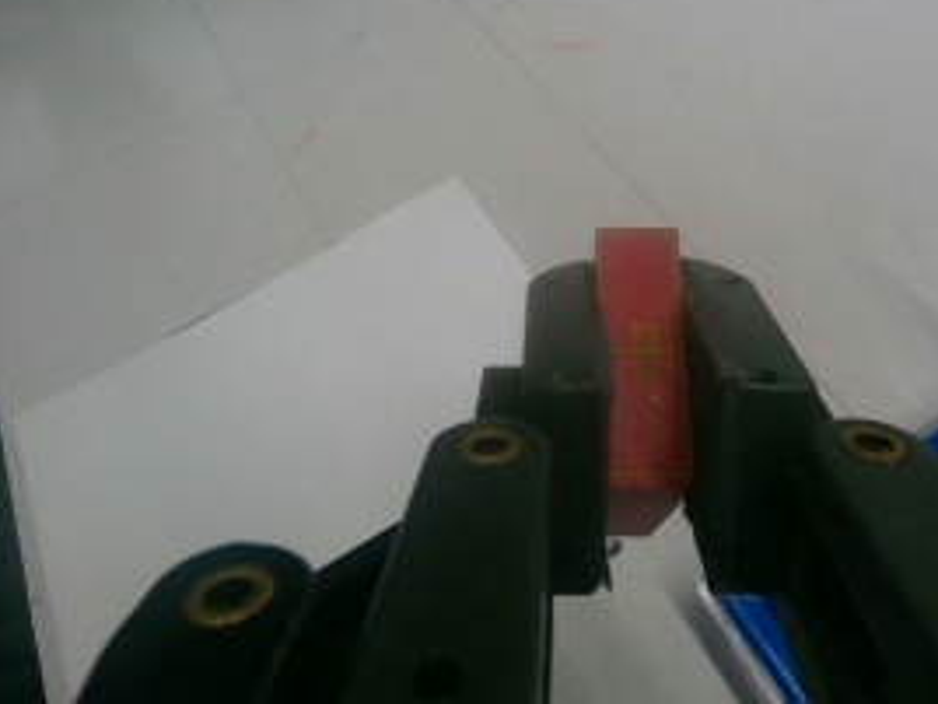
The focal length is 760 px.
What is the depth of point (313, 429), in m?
0.21
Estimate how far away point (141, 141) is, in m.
0.28
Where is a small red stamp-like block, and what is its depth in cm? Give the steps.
Pixel: (635, 253)
Edges: (636, 230), (652, 531)
Size in the image = √((652 − 636)² + (531 − 230)²) = 301 px
Physical size ≈ 4.0 cm
Depth = focal length × physical size ÷ size in the image = 760 × 4.0 ÷ 301 = 10.1 cm
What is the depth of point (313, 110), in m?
0.28
